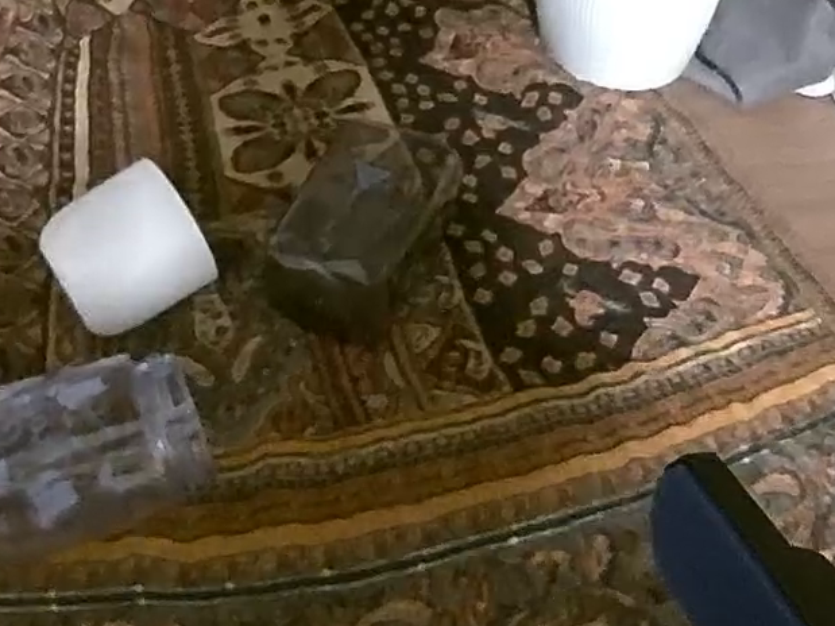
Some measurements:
Quick check: is the white cup less than 4 centimeters wide? Reply YES or NO.
NO
Which horizontal direction should the white cup be moved so that it is in the centre of the image, not off to one side?
right
